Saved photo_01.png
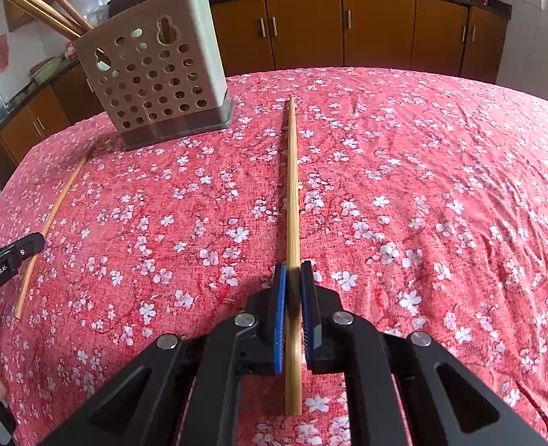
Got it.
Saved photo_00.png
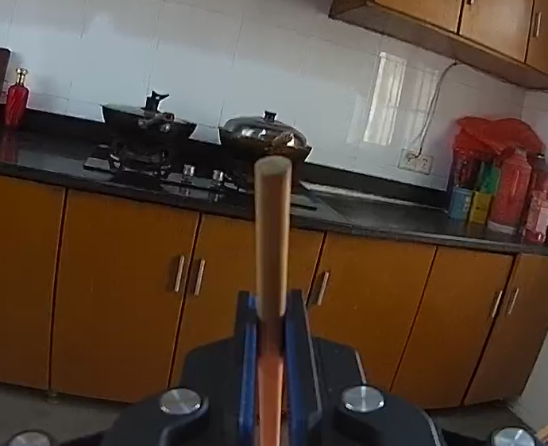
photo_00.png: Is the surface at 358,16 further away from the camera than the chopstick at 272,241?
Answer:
yes
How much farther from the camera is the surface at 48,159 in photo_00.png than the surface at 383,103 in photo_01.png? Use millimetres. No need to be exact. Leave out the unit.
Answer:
1101
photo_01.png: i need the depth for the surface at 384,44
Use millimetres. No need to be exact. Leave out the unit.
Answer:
1010
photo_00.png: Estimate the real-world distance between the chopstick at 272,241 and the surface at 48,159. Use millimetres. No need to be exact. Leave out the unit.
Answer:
1410
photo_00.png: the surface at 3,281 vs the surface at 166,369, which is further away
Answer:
surface at 166,369
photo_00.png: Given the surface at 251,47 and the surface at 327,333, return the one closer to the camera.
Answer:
surface at 327,333
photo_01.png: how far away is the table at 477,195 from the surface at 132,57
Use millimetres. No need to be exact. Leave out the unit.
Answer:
303
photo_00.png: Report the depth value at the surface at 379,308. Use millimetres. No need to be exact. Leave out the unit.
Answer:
1586
